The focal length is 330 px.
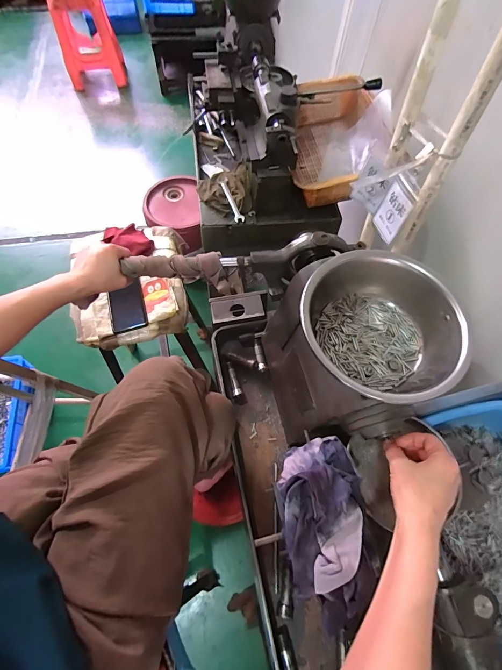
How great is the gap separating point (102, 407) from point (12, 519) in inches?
5.99

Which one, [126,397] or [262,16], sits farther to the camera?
[262,16]

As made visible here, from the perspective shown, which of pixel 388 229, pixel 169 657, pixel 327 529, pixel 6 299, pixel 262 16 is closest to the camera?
pixel 327 529

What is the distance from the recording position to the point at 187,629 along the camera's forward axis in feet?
3.302

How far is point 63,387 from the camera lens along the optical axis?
0.919m

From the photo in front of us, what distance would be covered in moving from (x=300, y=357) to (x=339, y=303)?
0.360 ft

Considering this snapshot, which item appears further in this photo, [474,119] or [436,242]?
[436,242]

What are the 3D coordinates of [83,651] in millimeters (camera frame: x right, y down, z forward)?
(-163, 306, 315)

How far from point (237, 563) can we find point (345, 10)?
2.043 m

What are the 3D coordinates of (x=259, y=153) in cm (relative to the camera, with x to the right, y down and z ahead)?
(2.0, -43.0, 77.1)

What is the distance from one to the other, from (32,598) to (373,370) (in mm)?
409

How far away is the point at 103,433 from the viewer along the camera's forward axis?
1.271 feet

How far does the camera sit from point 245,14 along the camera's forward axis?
80.0 cm

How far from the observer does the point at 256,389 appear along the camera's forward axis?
67.2 centimetres

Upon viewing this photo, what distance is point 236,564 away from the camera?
3.579ft

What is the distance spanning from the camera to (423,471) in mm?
338

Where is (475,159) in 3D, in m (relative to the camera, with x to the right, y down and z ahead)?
(0.460, -0.359, 0.667)

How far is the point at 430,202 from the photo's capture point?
0.492 m

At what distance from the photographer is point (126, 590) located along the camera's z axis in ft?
1.126

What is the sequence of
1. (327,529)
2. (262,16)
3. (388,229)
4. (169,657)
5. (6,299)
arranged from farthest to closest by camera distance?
(262,16)
(388,229)
(169,657)
(6,299)
(327,529)

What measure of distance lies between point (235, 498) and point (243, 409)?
0.331 meters

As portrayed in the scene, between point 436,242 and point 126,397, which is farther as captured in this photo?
point 436,242
